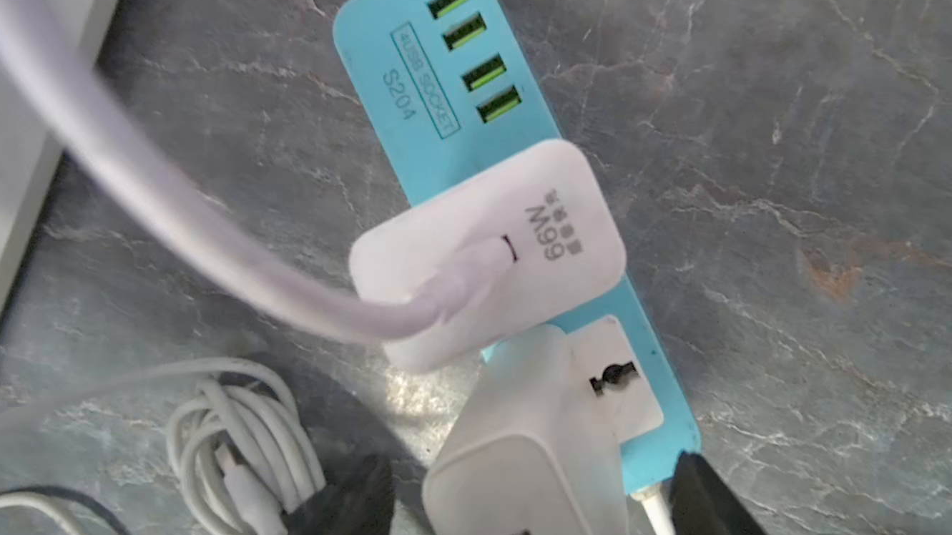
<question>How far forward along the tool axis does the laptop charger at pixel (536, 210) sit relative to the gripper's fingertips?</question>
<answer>Approximately 0.031 m</answer>
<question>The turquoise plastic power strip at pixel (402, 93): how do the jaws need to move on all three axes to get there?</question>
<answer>Left: 0.037 m, up: 0.054 m and forward: 0.077 m</answer>
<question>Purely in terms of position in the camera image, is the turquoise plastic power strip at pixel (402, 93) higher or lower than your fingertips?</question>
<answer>Higher</answer>
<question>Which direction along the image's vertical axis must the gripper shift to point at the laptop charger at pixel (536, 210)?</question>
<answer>Up</answer>
